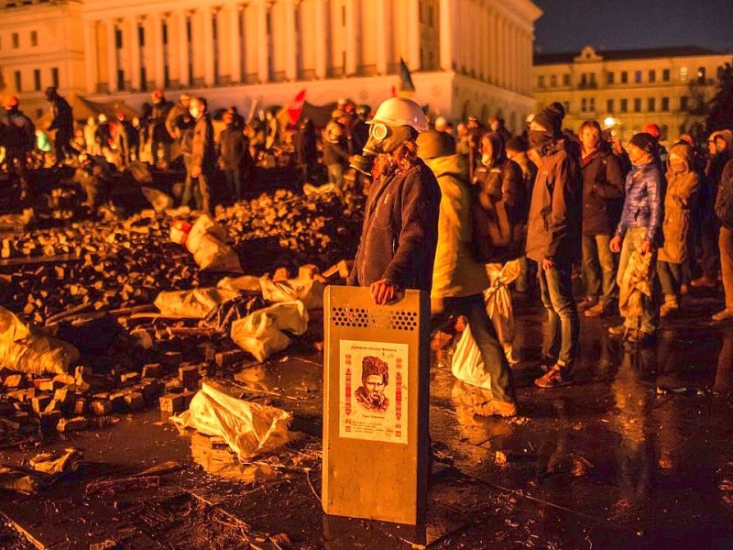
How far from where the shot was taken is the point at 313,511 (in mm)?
4730

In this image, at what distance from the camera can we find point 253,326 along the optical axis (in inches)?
340

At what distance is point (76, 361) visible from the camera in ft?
25.7

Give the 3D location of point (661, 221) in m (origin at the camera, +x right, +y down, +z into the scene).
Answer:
(2.71, -0.49, 8.30)

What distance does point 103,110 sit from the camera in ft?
97.5

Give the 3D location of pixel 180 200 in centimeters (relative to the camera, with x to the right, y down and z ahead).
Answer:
(-382, -153, 1852)

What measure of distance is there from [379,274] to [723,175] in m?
6.48

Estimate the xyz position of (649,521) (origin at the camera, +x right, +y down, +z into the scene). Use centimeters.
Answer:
(143, 125, 458)

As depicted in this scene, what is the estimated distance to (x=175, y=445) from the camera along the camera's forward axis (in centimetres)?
589

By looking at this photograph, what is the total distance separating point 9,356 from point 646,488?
5289mm

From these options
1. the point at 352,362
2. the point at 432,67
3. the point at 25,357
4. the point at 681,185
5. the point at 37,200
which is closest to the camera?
the point at 352,362

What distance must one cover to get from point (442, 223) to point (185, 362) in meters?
3.38

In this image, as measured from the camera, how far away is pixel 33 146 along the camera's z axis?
63.0 ft

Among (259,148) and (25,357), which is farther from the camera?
(259,148)

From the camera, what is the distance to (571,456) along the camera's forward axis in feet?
18.4

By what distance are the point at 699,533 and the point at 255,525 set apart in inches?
86.5

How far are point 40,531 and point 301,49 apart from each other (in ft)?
225

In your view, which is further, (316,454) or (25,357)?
(25,357)

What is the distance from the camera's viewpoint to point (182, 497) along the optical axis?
4965 mm

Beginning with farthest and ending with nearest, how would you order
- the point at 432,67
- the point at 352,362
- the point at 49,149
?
the point at 432,67
the point at 49,149
the point at 352,362

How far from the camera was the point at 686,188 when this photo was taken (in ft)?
32.4

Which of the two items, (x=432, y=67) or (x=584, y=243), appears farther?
(x=432, y=67)

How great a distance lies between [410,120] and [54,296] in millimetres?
6623
